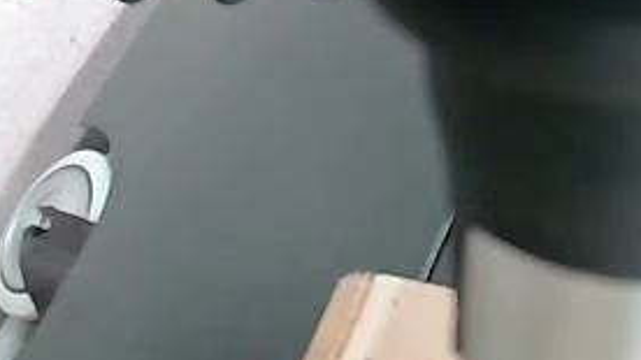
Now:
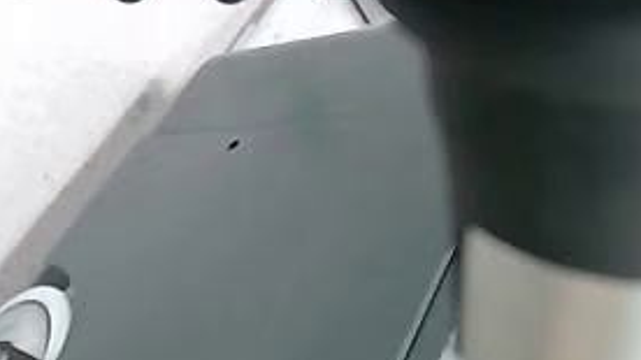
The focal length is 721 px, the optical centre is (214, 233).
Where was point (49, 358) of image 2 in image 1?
[93, 216]
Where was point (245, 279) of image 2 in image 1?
[293, 104]
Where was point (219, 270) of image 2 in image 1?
[264, 100]
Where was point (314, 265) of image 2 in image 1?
[370, 76]
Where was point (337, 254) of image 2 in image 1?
[396, 60]
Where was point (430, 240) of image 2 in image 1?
hidden
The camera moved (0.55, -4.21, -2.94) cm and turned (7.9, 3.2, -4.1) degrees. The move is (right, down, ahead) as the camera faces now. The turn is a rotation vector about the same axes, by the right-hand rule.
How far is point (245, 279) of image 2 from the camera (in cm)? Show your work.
Match in image 1: (293, 104)
Lens distortion: small
Without the rotation = (293, 104) rotated by (-7.9, -3.2, 4.1) degrees = (257, 209)
Disparity in y = 209 − 279 = -70 px
Pixels from centre = 209 − 233 = -24 px
Depth = (focal length × move down − pixels from centre × move ahead) ÷ disparity = (721 × (-4.21) − (-24) × (-2.94)) ÷ (-70) = (-3035.41 − 70.56) ÷ (-70) = -3105.97 ÷ (-70) = 44.4 cm
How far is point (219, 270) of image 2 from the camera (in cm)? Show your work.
Match in image 1: (264, 100)
Lens distortion: small
Without the rotation = (264, 100) rotated by (-7.9, -3.2, 4.1) degrees = (229, 203)
Disparity in y = 203 − 270 = -67 px
Pixels from centre = 203 − 233 = -30 px
Depth = (focal length × move down − pixels from centre × move ahead) ÷ disparity = (721 × (-4.21) − (-30) × (-2.94)) ÷ (-67) = (-3035.41 − 88.2) ÷ (-67) = -3123.61 ÷ (-67) = 46.6 cm
